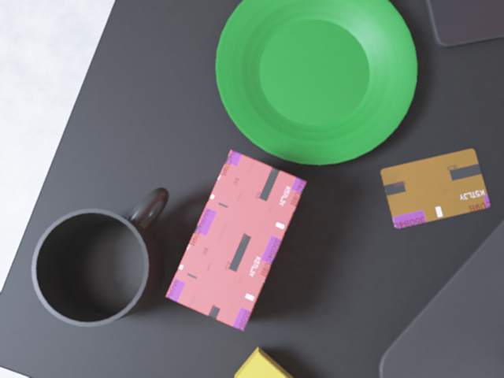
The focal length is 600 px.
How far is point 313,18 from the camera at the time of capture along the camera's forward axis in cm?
54.2

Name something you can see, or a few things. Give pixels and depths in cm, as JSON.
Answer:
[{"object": "plate", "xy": [316, 75], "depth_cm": 53.5}, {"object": "card", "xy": [435, 188], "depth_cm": 52.3}]

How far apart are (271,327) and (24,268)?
220 mm

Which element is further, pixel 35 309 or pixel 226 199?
pixel 35 309

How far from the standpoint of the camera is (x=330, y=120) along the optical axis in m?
0.529

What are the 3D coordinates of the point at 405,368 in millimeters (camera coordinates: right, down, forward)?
(127, 149, 494)

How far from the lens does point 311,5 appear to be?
53.8 cm

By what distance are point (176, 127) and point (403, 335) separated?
26.6 centimetres

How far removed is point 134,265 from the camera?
512mm

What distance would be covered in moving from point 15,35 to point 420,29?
917 millimetres

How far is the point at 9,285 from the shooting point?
51.5 cm

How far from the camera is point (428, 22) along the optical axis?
54.5cm

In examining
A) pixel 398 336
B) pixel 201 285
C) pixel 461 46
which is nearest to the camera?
pixel 201 285

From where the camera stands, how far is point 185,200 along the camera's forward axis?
524 mm

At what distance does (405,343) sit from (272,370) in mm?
116

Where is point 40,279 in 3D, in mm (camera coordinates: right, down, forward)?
(-158, 68, 444)

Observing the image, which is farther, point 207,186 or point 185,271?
point 207,186

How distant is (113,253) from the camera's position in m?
0.514
